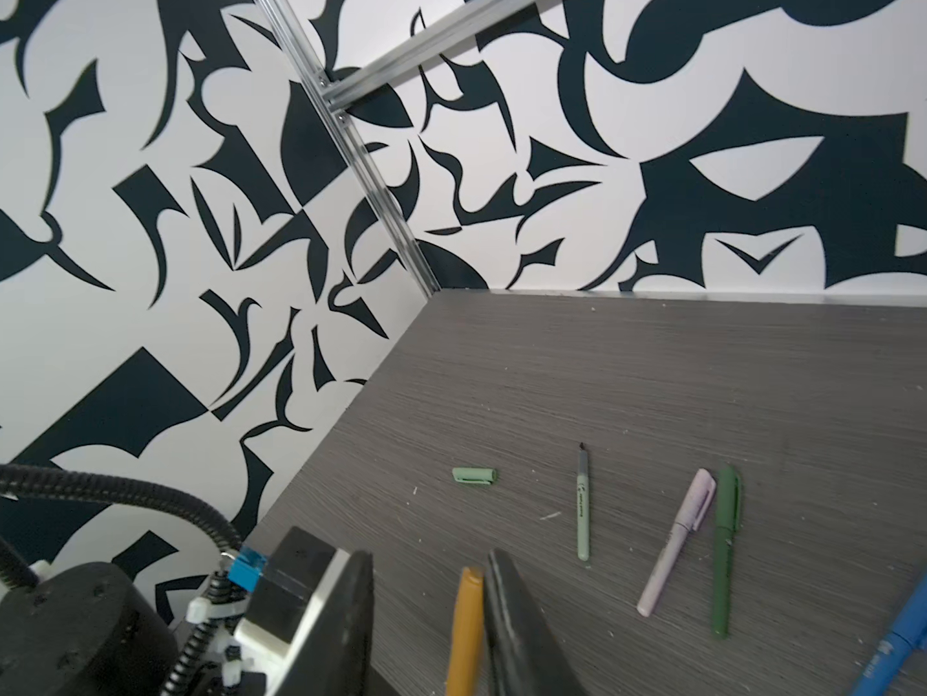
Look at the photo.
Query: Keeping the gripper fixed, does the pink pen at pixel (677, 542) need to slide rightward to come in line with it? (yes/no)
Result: no
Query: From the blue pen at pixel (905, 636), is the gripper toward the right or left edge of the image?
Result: left
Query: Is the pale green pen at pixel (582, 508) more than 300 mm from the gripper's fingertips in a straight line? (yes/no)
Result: yes
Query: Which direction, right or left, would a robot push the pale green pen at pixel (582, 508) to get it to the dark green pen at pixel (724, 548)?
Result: right
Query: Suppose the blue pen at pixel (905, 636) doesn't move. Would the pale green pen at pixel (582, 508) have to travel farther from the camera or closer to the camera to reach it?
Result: closer
